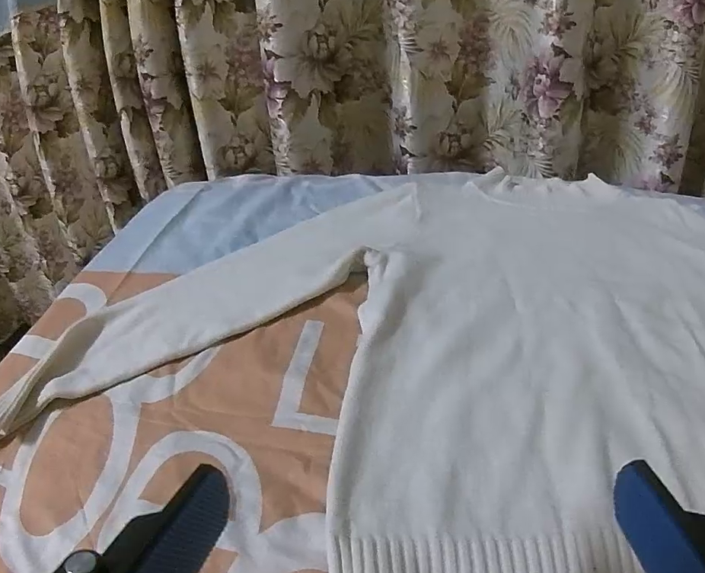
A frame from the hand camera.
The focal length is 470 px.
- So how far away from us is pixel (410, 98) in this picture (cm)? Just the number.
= 72.2
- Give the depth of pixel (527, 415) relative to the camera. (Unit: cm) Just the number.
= 27.4
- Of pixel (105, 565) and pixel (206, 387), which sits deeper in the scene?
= pixel (206, 387)
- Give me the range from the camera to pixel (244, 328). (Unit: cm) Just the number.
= 38.1
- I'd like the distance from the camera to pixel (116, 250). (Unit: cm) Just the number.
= 52.6
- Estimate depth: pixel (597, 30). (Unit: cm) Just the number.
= 61.4
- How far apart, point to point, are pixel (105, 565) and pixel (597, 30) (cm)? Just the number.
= 84.9
